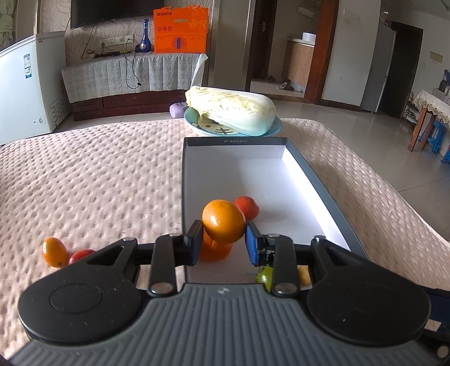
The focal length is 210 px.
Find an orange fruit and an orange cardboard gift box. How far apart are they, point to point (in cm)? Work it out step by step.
Orange fruit: at (224, 221), depth ≈ 13.7 cm
Orange cardboard gift box: at (180, 28), depth ≈ 126.1 cm
Gap in the image plane ≈ 117.6 cm
Depth gap = 126.1 - 13.7 = 112.4 cm
Distance = √(gap in the image plane² + depth gap²) = √(117.6² + 112.4²) = 162.7 cm
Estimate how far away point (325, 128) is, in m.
0.520
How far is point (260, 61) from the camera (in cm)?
304.4
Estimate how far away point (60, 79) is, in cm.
130.1
